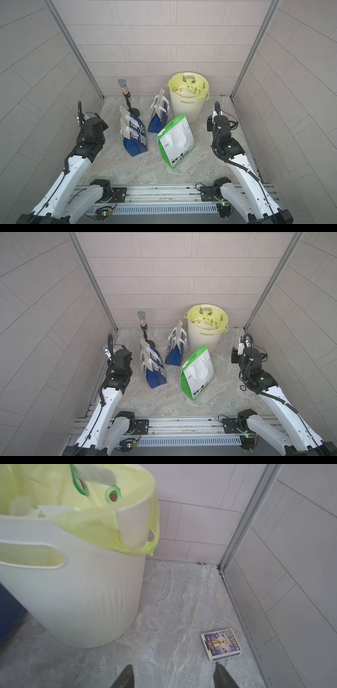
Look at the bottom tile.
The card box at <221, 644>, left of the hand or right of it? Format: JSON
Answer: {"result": "right"}
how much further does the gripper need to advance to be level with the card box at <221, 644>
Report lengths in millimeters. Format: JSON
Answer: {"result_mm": 236}
